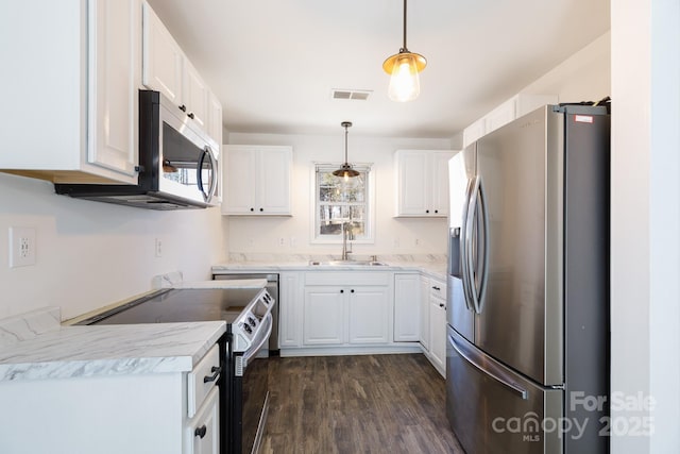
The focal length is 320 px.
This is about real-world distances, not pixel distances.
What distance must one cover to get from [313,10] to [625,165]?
1.60 meters

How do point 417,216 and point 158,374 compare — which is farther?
point 417,216

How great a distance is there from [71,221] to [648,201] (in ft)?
7.11

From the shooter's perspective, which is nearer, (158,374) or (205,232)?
(158,374)

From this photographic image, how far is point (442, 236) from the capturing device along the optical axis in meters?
4.00

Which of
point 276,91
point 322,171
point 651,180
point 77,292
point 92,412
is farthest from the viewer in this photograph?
point 322,171

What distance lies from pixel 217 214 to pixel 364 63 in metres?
2.07

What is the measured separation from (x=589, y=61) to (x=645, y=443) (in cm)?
205

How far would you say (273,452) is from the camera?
1808 millimetres

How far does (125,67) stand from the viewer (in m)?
1.17

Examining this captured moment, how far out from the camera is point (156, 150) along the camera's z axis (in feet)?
4.22

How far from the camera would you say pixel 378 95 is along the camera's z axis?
2734 mm

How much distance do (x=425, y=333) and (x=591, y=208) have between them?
2174mm

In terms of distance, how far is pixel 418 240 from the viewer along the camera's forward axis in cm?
399

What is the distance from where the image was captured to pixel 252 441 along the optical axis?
1.59 m

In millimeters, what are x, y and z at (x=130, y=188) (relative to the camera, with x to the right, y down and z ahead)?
(-840, -153, 1281)

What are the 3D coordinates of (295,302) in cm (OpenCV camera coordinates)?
(-44, 75, 319)

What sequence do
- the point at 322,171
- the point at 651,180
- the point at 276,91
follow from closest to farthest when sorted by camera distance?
the point at 651,180, the point at 276,91, the point at 322,171

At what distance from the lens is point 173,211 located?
2254 mm

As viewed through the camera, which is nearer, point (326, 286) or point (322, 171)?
point (326, 286)

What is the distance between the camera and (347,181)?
4.00 m

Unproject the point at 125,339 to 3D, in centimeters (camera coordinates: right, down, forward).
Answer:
(-70, 37, 105)

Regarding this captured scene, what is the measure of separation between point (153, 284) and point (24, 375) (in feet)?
3.80
